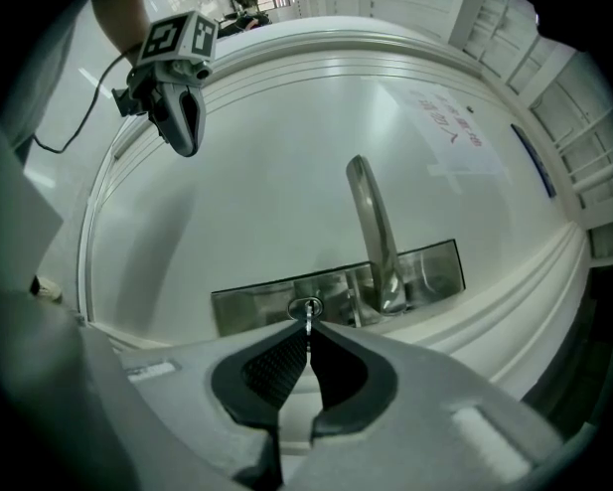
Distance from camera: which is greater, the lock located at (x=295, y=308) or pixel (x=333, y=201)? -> Pixel (x=333, y=201).
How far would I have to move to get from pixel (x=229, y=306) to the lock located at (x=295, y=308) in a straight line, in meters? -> 0.086 meters.
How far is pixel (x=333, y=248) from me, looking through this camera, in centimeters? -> 17.3 centimeters.
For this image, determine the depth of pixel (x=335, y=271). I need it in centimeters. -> 16.4 centimeters.
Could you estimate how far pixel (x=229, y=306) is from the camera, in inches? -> 6.8 inches.
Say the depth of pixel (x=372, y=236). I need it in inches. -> 4.3 inches.
